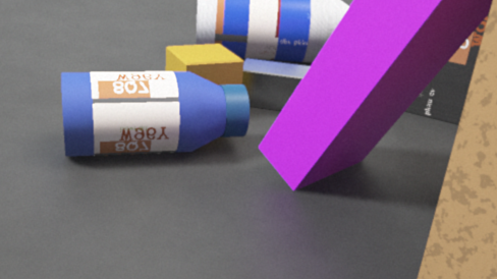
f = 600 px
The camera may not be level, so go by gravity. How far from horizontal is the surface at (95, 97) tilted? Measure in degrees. 45 degrees.
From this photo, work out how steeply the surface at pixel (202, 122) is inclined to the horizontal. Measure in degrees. 85 degrees.
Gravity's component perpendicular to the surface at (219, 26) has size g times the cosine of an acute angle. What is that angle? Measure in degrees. 87 degrees.
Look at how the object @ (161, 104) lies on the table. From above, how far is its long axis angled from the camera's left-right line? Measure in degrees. 16 degrees.
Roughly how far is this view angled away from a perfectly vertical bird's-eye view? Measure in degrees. 66 degrees.
